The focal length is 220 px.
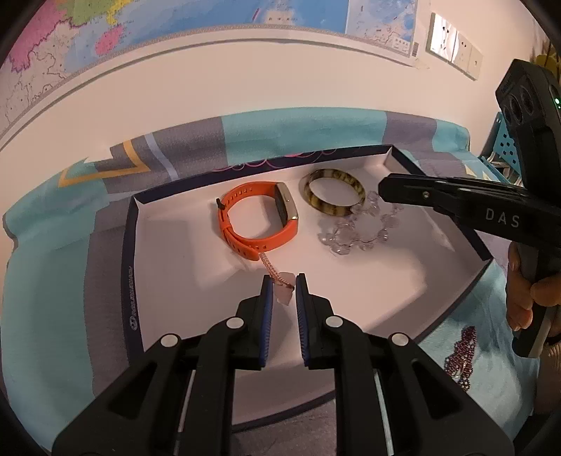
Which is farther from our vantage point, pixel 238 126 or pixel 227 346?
pixel 238 126

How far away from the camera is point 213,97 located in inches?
8.14

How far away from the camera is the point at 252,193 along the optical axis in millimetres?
193

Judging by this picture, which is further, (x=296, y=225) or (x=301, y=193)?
(x=301, y=193)

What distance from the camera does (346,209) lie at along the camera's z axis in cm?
18.6

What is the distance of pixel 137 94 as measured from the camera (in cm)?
16.4

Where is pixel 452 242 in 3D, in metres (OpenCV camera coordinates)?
(0.184, 0.018, 0.179)

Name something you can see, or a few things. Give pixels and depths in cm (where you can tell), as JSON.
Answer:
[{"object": "blue perforated basket", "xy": [501, 147]}, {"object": "mottled bangle", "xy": [333, 191]}, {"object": "orange watch band", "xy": [256, 219]}, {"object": "purple bead necklace", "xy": [463, 354]}, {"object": "clear bead bracelet", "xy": [354, 234]}, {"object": "white tray", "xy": [168, 253], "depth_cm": 15.5}]

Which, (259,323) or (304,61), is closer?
(259,323)

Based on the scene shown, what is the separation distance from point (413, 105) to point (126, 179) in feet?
1.565

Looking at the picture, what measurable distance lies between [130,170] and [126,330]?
196mm

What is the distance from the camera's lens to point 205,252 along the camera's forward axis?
0.159 metres

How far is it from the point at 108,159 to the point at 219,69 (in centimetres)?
16.5

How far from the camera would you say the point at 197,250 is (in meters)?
0.159

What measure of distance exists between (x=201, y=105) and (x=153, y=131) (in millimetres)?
66

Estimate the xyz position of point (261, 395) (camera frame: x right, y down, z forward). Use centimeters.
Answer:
(-1.3, 10.1, 9.9)

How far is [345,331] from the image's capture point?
0.233 ft

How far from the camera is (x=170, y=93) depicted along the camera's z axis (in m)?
0.182
